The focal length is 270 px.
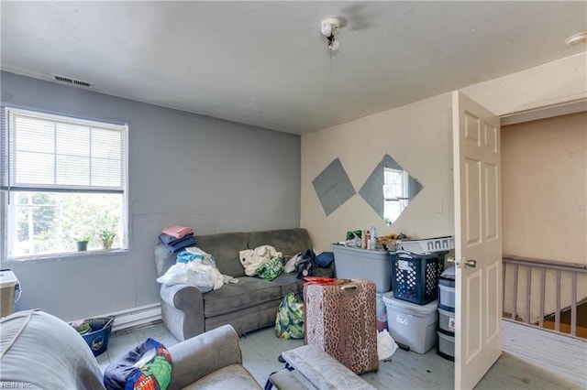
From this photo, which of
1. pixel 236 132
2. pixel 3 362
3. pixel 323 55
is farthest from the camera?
pixel 236 132

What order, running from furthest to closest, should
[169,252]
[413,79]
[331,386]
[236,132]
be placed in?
[236,132], [169,252], [413,79], [331,386]

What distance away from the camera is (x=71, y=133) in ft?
8.84

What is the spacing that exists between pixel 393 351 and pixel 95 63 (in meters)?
3.50

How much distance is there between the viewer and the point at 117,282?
286 centimetres

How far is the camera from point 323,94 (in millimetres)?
2844

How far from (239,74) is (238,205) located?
6.13ft

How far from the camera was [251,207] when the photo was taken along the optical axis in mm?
3936

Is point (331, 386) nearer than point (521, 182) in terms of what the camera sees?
Yes

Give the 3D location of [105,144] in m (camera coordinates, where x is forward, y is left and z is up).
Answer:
(2.87, 1.98, 0.54)

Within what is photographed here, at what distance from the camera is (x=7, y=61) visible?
2184 millimetres

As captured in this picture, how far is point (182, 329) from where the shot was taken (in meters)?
2.42

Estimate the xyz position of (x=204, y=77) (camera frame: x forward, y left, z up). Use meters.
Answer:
(2.46, 0.80, 1.06)

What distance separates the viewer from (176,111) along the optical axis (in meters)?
3.30

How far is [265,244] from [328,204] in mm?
1098

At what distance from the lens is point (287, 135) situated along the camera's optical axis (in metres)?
4.39

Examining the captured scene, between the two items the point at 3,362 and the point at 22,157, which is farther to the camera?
the point at 22,157

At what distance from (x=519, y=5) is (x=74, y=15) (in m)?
2.58

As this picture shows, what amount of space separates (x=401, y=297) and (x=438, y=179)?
126 centimetres

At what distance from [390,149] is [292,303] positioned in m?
2.09

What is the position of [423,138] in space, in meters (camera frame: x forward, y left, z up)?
(2.98, -1.41, 0.61)

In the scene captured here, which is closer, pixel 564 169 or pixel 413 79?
pixel 413 79

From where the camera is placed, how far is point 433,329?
8.07ft
